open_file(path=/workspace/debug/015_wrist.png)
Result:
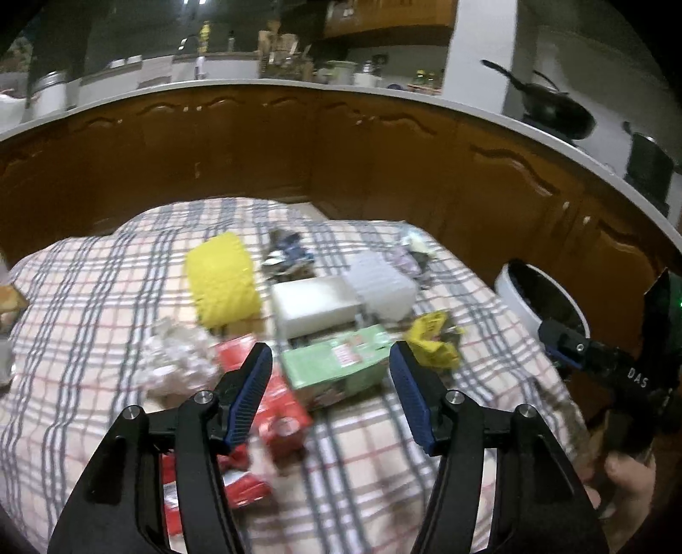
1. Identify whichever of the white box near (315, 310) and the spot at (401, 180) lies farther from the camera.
My answer is the spot at (401, 180).
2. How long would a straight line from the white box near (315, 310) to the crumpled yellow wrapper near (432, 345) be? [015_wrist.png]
Somewhere around 10.8 cm.
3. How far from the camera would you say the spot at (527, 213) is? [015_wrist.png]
Its depth is about 55.6 cm.
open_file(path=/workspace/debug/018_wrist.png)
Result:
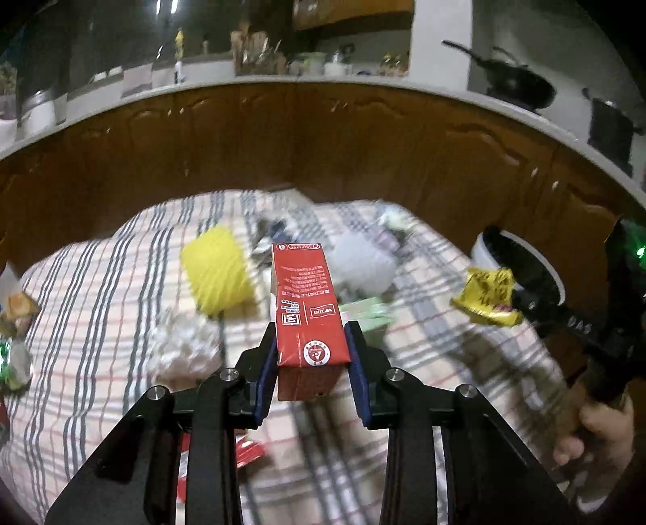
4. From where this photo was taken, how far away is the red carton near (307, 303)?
I'd say 12.1 cm.
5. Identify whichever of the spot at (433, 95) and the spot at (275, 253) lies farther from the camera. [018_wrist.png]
The spot at (433, 95), I'd say.
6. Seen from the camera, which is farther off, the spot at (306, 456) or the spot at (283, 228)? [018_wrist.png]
The spot at (283, 228) is further away.
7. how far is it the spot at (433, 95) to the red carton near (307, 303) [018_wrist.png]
It's about 84.6 cm.
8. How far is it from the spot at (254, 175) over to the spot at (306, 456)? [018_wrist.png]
151.6 cm or so.
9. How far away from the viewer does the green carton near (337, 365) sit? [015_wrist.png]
17.9 cm, roughly.
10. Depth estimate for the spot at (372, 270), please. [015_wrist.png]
It's roughly 26.5 cm from the lens.
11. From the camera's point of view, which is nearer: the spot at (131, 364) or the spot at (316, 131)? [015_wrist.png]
The spot at (131, 364) is nearer the lens.
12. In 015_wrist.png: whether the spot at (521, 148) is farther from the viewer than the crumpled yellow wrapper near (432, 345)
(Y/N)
Y
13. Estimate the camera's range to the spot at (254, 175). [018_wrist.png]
About 144.9 cm.
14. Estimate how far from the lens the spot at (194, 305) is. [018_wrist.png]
The spot at (194, 305) sits about 25.4 cm away.
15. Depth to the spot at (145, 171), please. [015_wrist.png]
About 100.4 cm.
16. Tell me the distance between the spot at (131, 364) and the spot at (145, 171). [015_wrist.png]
The distance is about 126.7 cm.
